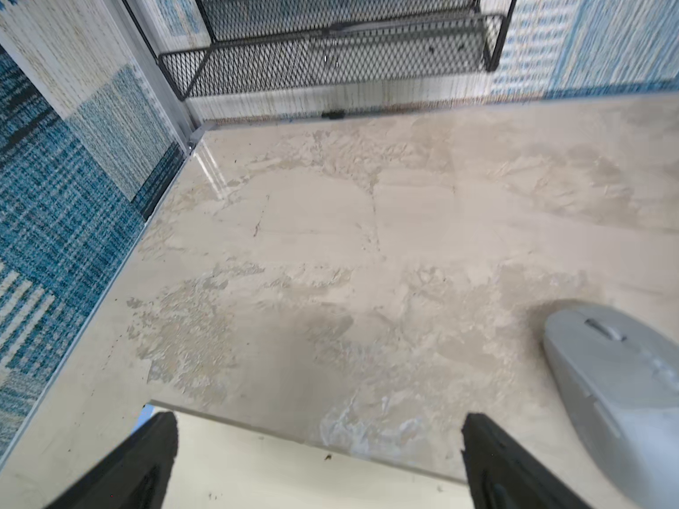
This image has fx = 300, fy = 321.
**Give the straight-line distance between the grey mouse and the tool tip. Use mm. Format: JSON**
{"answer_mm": 161}

